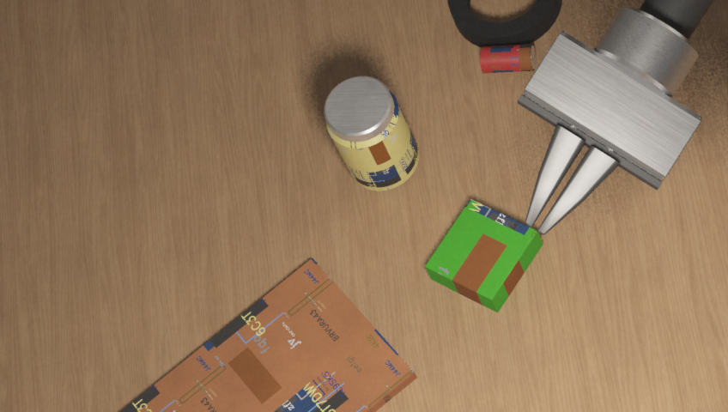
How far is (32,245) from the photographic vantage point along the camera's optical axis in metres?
2.248

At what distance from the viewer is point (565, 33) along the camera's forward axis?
1.782m

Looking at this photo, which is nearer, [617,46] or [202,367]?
[617,46]

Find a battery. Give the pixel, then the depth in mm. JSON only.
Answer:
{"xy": [507, 58], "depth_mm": 2183}

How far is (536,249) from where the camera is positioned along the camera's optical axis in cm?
209.5

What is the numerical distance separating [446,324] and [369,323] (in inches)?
2.82

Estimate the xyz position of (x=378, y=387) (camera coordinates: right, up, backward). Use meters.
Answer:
(0.013, -0.165, -2.062)

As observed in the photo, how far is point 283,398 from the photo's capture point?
6.828ft

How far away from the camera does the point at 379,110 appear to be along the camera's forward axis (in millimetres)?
2090

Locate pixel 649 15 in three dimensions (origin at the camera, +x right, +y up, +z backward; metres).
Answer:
(0.222, 0.148, -1.763)

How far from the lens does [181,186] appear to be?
2.237 metres

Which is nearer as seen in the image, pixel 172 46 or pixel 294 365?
pixel 294 365

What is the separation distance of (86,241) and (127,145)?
111 mm

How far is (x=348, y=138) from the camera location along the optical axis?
2092mm

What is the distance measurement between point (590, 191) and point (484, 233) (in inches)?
12.73

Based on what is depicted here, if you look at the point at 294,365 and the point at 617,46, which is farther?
the point at 294,365

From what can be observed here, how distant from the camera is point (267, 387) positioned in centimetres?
209.1

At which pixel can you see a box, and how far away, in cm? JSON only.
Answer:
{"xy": [484, 255], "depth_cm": 208.2}

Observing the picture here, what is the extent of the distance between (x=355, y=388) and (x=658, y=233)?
0.313 m
